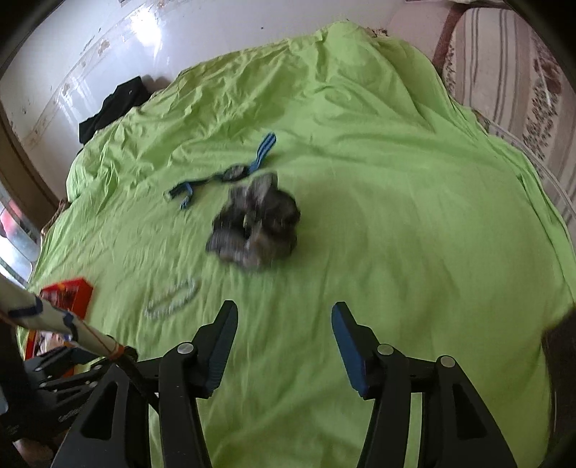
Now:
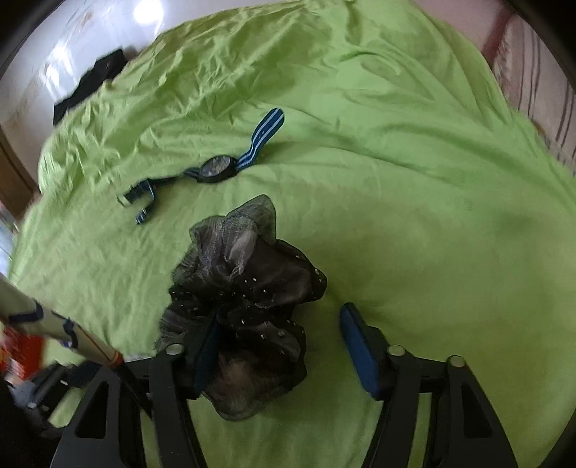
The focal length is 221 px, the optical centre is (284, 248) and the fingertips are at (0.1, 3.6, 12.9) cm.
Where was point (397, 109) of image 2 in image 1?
[348, 124]
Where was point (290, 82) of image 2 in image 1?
[280, 111]
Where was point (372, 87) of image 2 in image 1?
[331, 112]
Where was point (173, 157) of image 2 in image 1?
[201, 167]
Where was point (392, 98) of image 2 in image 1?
[344, 118]
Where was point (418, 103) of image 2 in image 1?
[362, 118]
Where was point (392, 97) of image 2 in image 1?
[344, 117]
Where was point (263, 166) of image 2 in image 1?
[265, 170]
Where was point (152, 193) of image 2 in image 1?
[191, 189]
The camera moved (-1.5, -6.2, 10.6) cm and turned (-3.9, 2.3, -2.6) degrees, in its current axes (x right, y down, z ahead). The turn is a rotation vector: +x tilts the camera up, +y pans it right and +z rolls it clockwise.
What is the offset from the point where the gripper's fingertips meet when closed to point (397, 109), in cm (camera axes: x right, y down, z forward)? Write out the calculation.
Same point in image 1: (348, 124)
Lens distortion: too large to triangulate
Depth by eye ≈ 14.8 cm
Right of the camera ≈ 10.0 cm
Down from the camera ≈ -12.2 cm
Offset = (right, down, depth) - fingertips = (10.0, -12.2, 14.8) - (0.1, 3.6, 12.9) = (9.9, -15.8, 1.9) cm
Is that point where the fingertips would close? no
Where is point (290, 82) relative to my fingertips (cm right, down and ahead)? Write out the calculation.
Same point in image 1: (280, 111)
Lens distortion: too large to triangulate
Depth by eye ≈ 22.3 cm
Right of the camera ≈ 0.7 cm
Down from the camera ≈ -21.0 cm
Offset = (right, down, depth) - fingertips = (0.7, -21.0, 22.3) - (0.1, 3.6, 12.9) = (0.6, -24.6, 9.4) cm
Is that point where the fingertips would close? no
